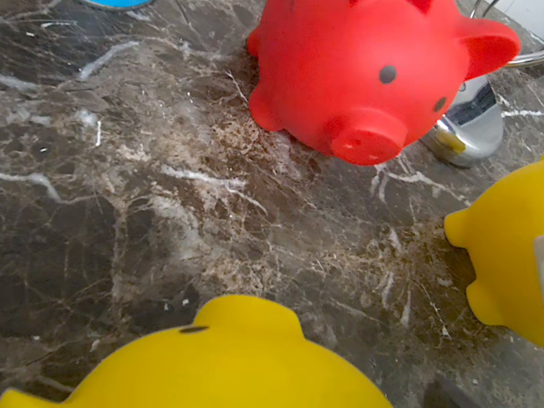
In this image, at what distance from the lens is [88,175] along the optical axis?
167 mm

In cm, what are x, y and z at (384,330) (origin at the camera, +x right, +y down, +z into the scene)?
(6.0, 6.5, 24.2)

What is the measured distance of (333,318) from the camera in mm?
223

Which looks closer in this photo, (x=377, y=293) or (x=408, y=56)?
(x=408, y=56)

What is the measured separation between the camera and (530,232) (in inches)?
10.31

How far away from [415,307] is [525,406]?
103 millimetres

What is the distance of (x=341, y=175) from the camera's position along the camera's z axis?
0.270 meters

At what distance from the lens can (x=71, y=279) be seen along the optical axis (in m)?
0.150

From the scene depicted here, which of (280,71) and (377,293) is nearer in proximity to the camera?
(280,71)

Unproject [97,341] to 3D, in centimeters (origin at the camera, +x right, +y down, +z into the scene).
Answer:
(-6.5, 4.7, 14.9)

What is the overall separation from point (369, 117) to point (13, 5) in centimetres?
17.1

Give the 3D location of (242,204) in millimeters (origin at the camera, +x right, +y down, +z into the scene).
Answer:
(-16, 0, 212)

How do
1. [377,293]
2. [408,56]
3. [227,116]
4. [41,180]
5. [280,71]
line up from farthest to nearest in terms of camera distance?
[377,293]
[227,116]
[280,71]
[408,56]
[41,180]

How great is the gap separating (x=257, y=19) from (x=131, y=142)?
0.141 m

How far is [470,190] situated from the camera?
14.32 inches

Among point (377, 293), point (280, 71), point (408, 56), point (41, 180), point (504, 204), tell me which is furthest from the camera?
point (504, 204)

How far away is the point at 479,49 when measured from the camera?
19.7cm

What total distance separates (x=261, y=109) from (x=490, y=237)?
168mm

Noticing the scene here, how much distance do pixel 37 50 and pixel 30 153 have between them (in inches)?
1.97

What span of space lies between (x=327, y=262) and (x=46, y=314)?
14.4cm

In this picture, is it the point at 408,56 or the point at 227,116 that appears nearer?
the point at 408,56

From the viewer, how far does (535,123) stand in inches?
20.49

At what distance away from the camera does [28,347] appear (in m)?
0.135
